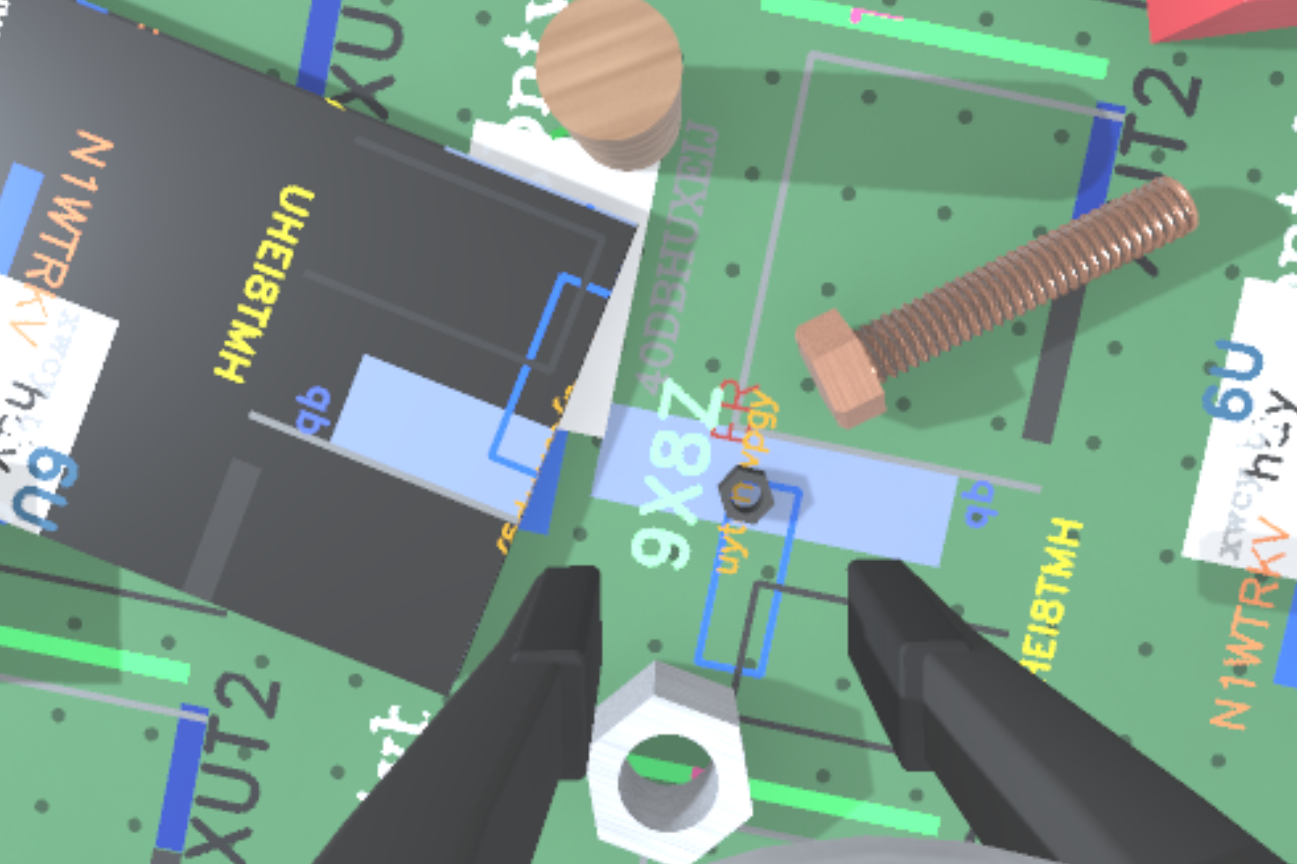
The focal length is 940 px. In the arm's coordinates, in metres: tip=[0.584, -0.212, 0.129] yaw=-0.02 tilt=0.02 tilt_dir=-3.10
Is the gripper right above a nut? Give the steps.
Nut: at (751, 511)
Where the gripper would land: (707, 482)
Gap right in the picture ≈ 0.011 m
Gap up in the picture ≈ -0.006 m
Picture right, in the arm's axes = (cos(yaw), sin(yaw)) = (cos(-0.02), sin(-0.02)) = (1.000, -0.020)
Picture up, in the arm's axes = (-sin(yaw), cos(yaw)) = (0.020, 1.000)
Move = gap right × picture right + gap up × picture up = 0.011 × (1.000, -0.020) + (-0.006) × (0.020, 1.000) = (0.011, -0.006) m
New position = tip + move = (0.584, -0.212) + (0.011, -0.006) = (0.595, -0.218) m
Length of the move = √(0.011² + (-0.006)²) = 0.013 m
Lined up (within 0.02 m)? 0.013 < 0.02, so yes
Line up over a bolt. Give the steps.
Bolt: at (986, 297)
Where the gripper would land: (707, 482)
Gap right in the picture ≈ 0.068 m
Gap up in the picture ≈ 0.048 m
Picture right, in the arm's axes = (cos(yaw), sin(yaw)) = (cos(-0.02), sin(-0.02)) = (1.000, -0.020)
Picture up, in the arm's axes = (-sin(yaw), cos(yaw)) = (0.020, 1.000)
Move = gap right × picture right + gap up × picture up = 0.068 × (1.000, -0.020) + 0.048 × (0.020, 1.000) = (0.069, 0.047) m
New position = tip + move = (0.584, -0.212) + (0.069, 0.047) = (0.653, -0.165) m
Length of the move = √(0.069² + 0.047²) = 0.083 m
Already lined up (within 0.02 m)? 0.083 ≥ 0.02, so no
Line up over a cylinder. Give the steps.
Cylinder: at (614, 77)
Where the gripper would land: (707, 482)
Gap right in the picture ≈ -0.018 m
Gap up in the picture ≈ 0.094 m
Picture right, in the arm's axes = (cos(yaw), sin(yaw)) = (cos(-0.02), sin(-0.02)) = (1.000, -0.020)
Picture up, in the arm's axes = (-sin(yaw), cos(yaw)) = (0.020, 1.000)
Move = gap right × picture right + gap up × picture up = -0.018 × (1.000, -0.020) + 0.094 × (0.020, 1.000) = (-0.016, 0.094) m
New position = tip + move = (0.584, -0.212) + (-0.016, 0.094) = (0.568, -0.118) m
Length of the move = √((-0.016)² + 0.094²) = 0.095 m
Already lined up (within 0.02 m)? 0.095 ≥ 0.02, so no
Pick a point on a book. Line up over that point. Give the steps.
Book: at (239, 326)
Where the gripper would land: (707, 482)
Gap right in the picture ≈ -0.117 m
Gap up in the picture ≈ 0.045 m
Picture right, in the arm's axes = (cos(yaw), sin(yaw)) = (cos(-0.02), sin(-0.02)) = (1.000, -0.020)
Picture up, in the arm's axes = (-sin(yaw), cos(yaw)) = (0.020, 1.000)
Move = gap right × picture right + gap up × picture up = -0.117 × (1.000, -0.020) + 0.045 × (0.020, 1.000) = (-0.116, 0.047) m
New position = tip + move = (0.584, -0.212) + (-0.116, 0.047) = (0.468, -0.165) m
Length of the move = √((-0.116)² + 0.047²) = 0.125 m
Already lined up (within 0.02 m)? 0.125 ≥ 0.02, so no
